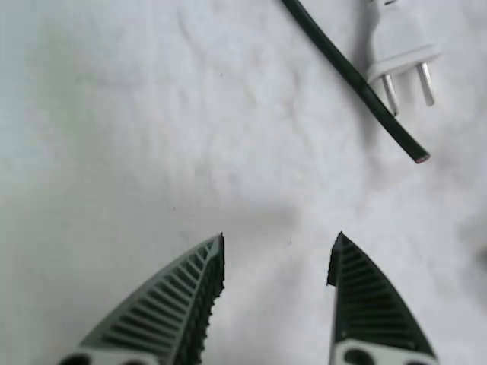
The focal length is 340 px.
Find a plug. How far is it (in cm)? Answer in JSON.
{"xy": [399, 49], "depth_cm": 11.8}
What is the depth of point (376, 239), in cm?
13.6
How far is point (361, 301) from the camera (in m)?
0.092
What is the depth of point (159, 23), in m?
0.141
